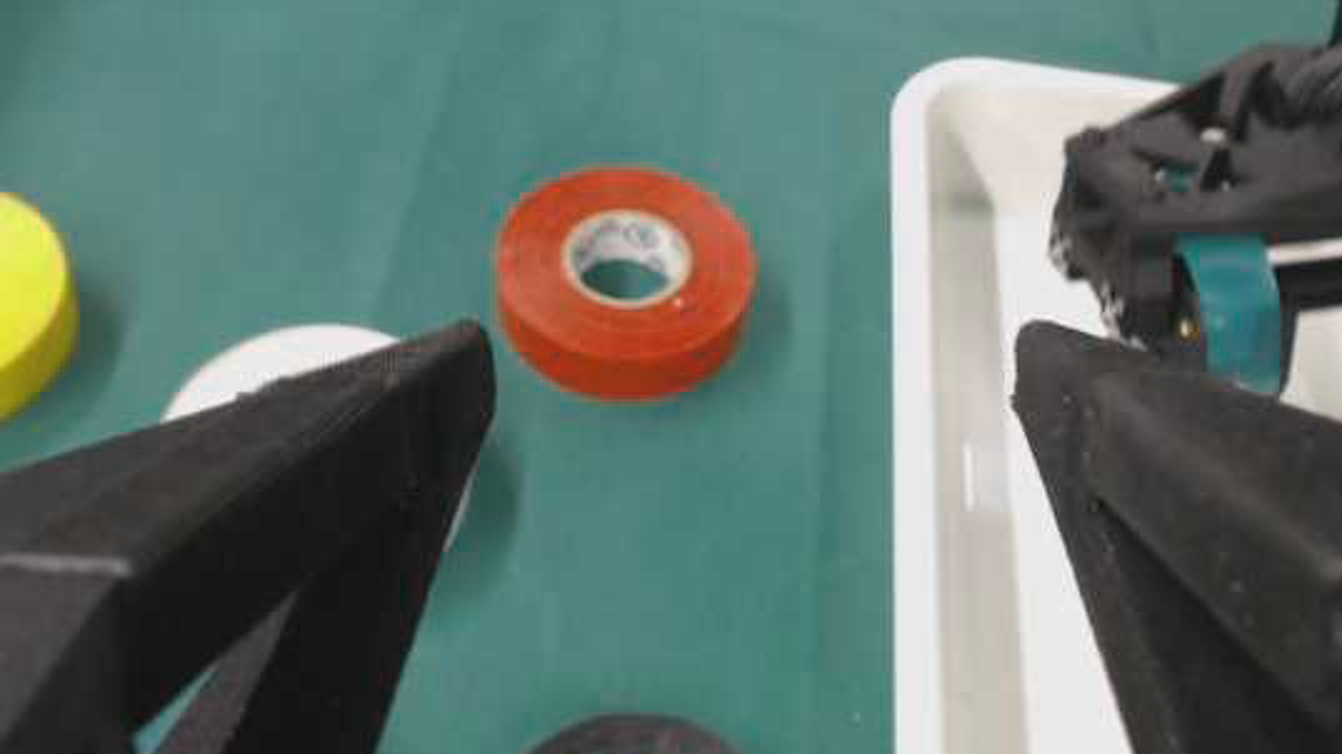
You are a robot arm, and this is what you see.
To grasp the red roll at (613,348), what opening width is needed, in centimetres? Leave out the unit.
7.0
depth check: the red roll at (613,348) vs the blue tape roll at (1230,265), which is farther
red roll
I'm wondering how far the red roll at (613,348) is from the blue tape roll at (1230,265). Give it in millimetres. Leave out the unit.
172
